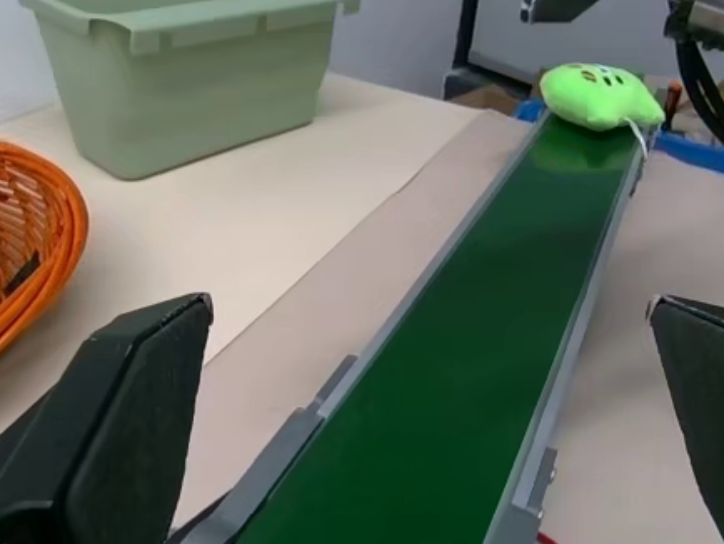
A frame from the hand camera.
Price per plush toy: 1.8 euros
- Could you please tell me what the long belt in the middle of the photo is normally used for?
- It is normally used for carrying items from one place to another.
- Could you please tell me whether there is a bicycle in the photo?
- No, there isn't.
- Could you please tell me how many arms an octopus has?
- An octopus has eight arms.
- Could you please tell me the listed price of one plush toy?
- 1.8 euros
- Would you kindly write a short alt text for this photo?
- A robot gripper's view of a conveyor on a pale table, with a plush toy at its far end and a basket and a bin to the left.
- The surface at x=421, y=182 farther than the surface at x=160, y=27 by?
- approximately 138 mm
